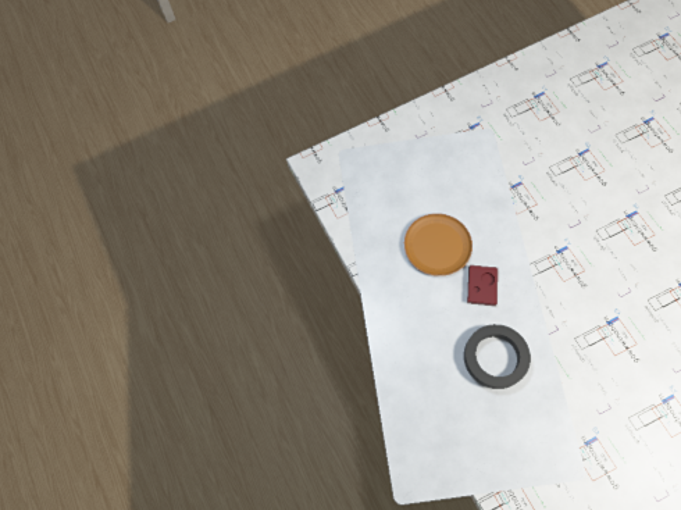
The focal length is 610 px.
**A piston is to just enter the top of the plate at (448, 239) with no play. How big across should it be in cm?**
12.6

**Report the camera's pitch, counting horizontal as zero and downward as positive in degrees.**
68

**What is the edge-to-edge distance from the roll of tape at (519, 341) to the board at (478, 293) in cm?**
4.0

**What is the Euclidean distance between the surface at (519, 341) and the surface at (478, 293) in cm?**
11.0

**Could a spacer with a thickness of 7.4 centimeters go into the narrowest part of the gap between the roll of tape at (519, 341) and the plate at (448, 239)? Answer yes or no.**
Yes.

